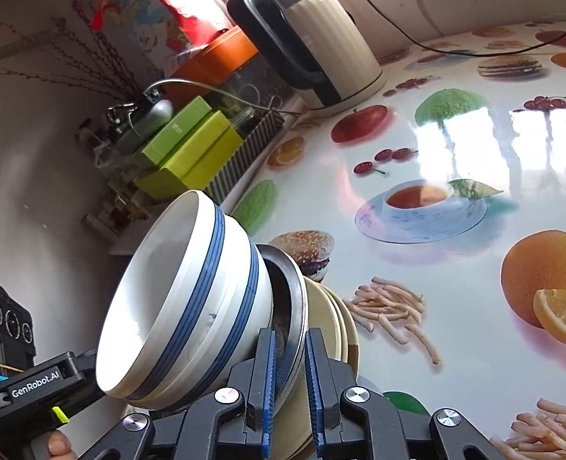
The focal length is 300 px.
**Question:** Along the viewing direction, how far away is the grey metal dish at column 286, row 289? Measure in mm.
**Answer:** 139

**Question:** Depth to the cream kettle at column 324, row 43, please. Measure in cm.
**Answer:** 35.1

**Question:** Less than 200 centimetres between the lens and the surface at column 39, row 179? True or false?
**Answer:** True

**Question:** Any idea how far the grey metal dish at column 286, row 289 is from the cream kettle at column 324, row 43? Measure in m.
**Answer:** 0.362

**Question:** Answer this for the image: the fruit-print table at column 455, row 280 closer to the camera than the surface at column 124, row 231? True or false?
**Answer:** True

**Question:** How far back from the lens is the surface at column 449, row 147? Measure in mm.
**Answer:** 231

